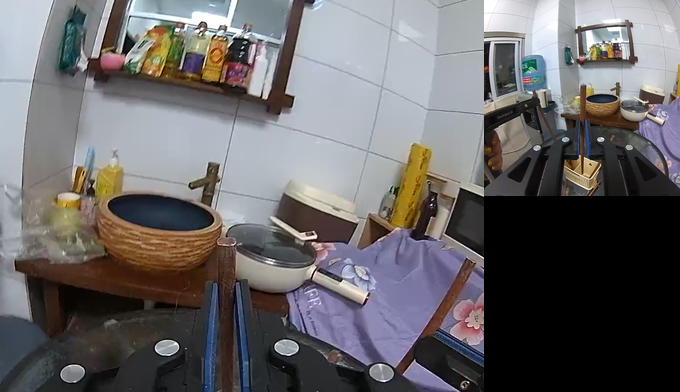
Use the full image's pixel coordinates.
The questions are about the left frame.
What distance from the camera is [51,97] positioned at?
740mm

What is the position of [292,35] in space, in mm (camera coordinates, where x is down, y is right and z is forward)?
(-613, 196, 1042)

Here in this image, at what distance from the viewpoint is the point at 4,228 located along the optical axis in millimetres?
683

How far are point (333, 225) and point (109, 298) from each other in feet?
2.503

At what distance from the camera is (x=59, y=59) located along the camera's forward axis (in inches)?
28.18

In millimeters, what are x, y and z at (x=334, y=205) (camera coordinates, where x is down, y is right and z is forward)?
(31, 330, 1057)

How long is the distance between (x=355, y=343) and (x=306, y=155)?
73.6 centimetres

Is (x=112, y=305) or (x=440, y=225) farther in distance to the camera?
(x=440, y=225)

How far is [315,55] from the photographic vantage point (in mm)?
1105

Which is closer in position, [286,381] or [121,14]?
[286,381]

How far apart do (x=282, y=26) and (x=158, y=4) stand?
48.5cm

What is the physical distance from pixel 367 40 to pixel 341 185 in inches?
25.56

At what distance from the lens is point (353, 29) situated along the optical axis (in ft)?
3.590

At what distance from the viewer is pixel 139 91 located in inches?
40.91

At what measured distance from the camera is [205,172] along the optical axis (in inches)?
45.55

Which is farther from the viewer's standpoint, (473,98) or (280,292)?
(473,98)

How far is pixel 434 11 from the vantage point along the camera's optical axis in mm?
1111
